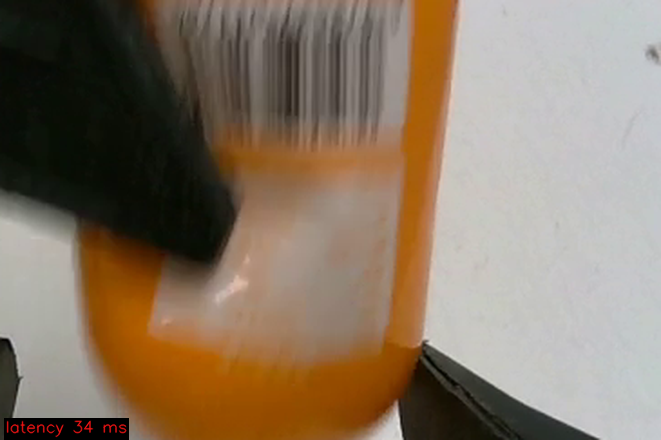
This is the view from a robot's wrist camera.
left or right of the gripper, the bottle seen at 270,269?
right
